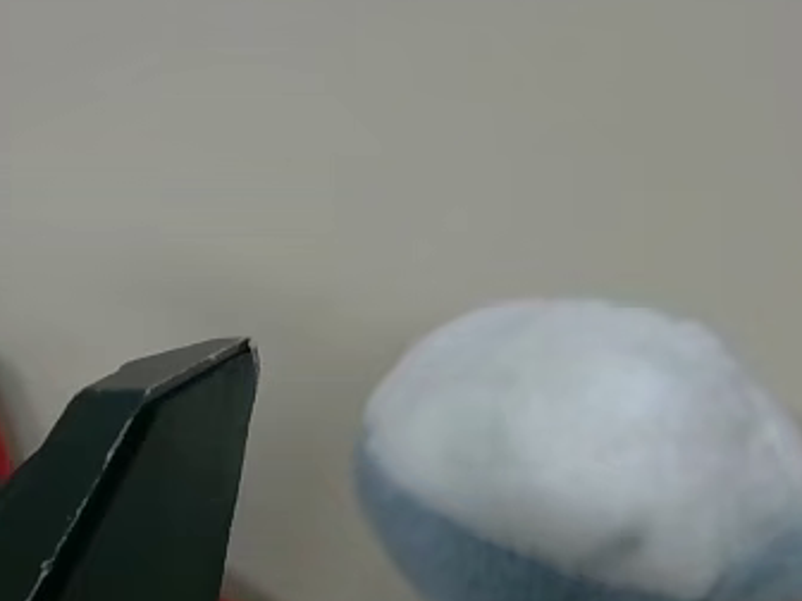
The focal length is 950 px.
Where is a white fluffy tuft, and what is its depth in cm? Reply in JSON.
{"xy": [597, 437], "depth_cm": 14.3}
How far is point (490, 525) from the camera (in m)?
0.146
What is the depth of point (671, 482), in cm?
13.7
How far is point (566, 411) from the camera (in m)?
0.146
